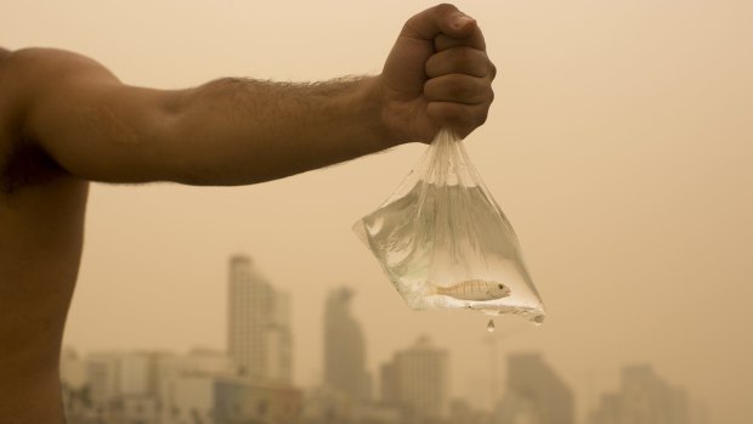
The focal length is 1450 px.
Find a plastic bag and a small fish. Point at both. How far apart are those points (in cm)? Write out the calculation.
Plastic bag: pixel (451, 239), depth ≈ 119.2 cm
Small fish: pixel (474, 290), depth ≈ 115.8 cm
Gap in the image plane ≈ 4.4 cm
Depth gap = 119.2 − 115.8 = 3.4 cm
Straight-line distance = √(gap in the image plane² + depth gap²) = √(4.4² + 3.4²) = 5.6 cm
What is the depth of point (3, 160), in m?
1.416
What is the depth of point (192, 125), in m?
1.278
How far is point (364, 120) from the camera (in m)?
1.195
